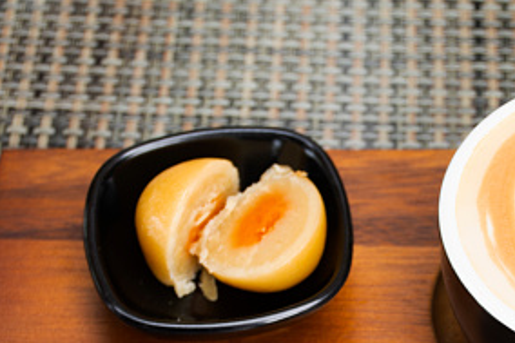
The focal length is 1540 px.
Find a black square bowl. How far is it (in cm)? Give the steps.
Location: (231, 302)
Endpoints: (86, 249), (349, 216)
Span in pixels = sqrt((349 - 86)^2 + (249 - 216)^2) = 265 px
Actual span: about 8.4 cm
Depth = focal length * actual span / span in pixels = 1540 * 8.4 / 265 = 48.8 cm
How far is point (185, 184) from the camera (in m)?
0.483
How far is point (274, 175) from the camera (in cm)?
49.1
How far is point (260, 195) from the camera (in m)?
0.487
